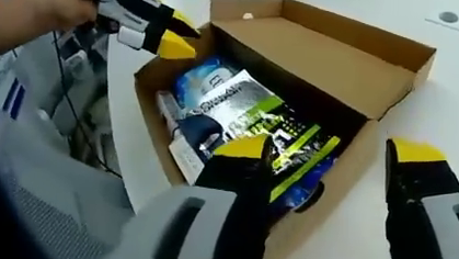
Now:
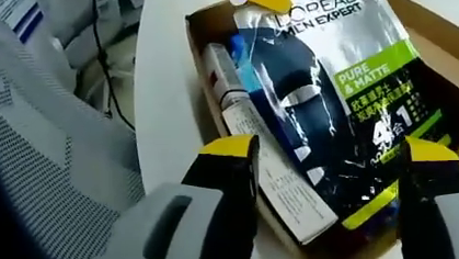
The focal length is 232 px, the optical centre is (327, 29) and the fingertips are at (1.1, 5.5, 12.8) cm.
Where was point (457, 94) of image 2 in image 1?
[337, 103]
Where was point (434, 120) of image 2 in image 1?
[312, 132]
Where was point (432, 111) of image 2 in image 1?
[309, 125]
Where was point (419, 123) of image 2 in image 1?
[297, 137]
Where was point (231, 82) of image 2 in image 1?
[178, 120]
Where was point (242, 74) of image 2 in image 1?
[187, 111]
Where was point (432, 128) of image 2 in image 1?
[309, 140]
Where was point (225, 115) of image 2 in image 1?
[171, 148]
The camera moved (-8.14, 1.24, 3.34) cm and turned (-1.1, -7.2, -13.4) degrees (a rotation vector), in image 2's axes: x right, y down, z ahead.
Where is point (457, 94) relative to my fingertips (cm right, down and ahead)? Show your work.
Match in image 1: (337, 103)
Lens distortion: too large to triangulate
Depth ≈ 15.3 cm
Right of the camera ≈ 10.0 cm
Down from the camera ≈ 5.0 cm
From the fingertips = (right, down, depth) - fingertips = (10.0, 5.0, 15.3) - (1.1, 5.5, 12.8) = (8.9, -0.5, 2.5) cm
Would the fingertips close on that exact spot? no
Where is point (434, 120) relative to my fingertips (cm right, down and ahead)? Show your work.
Match in image 1: (312, 132)
Lens distortion: too large to triangulate
Depth ≈ 15.3 cm
Right of the camera ≈ 8.1 cm
Down from the camera ≈ 6.9 cm
From the fingertips = (right, down, depth) - fingertips = (8.1, 6.9, 15.3) - (1.1, 5.5, 12.8) = (7.0, 1.4, 2.5) cm
Would the fingertips close on that exact spot? no
